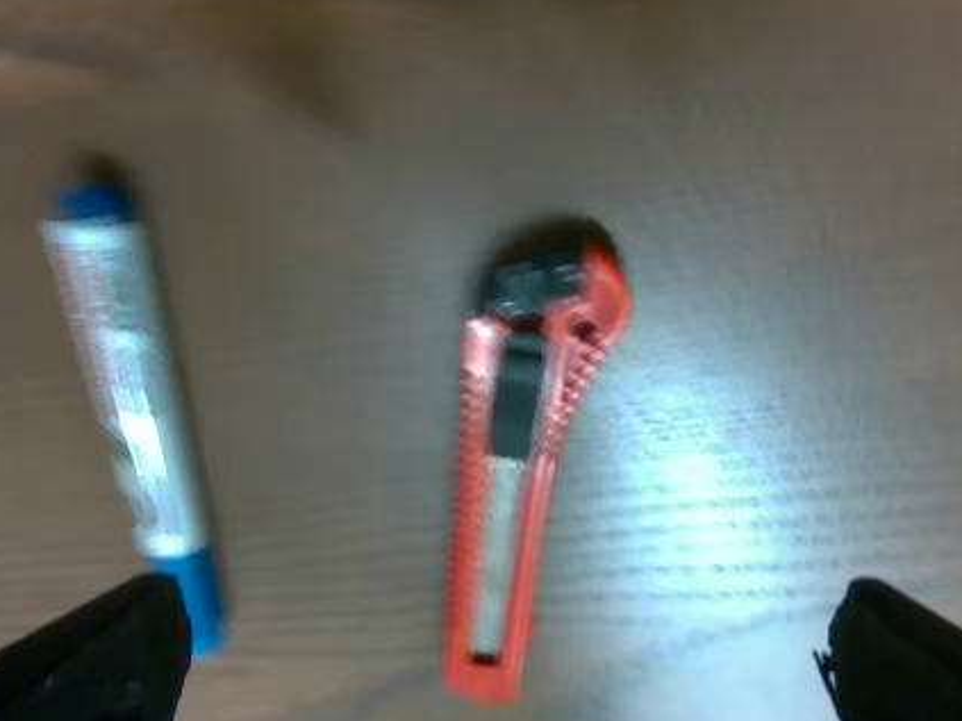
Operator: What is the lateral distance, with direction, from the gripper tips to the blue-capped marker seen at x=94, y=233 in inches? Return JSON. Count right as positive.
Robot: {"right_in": -3.5}
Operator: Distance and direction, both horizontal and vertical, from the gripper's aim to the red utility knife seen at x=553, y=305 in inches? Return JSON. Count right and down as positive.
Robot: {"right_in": 0.5, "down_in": -0.3}
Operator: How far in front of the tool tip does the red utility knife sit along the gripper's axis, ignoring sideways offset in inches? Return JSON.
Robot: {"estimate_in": 3.5}
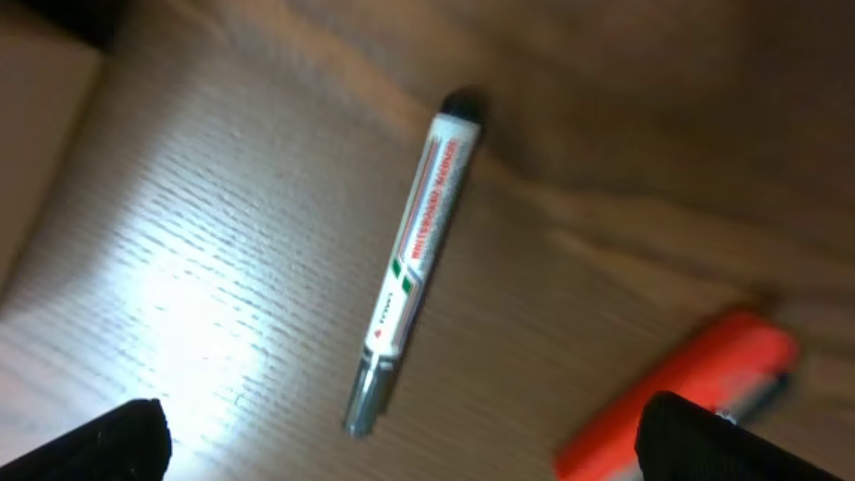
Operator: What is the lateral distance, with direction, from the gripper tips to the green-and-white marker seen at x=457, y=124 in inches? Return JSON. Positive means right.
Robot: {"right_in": 0.8}
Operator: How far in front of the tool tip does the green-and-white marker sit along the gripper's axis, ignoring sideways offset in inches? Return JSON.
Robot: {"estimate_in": 3.8}
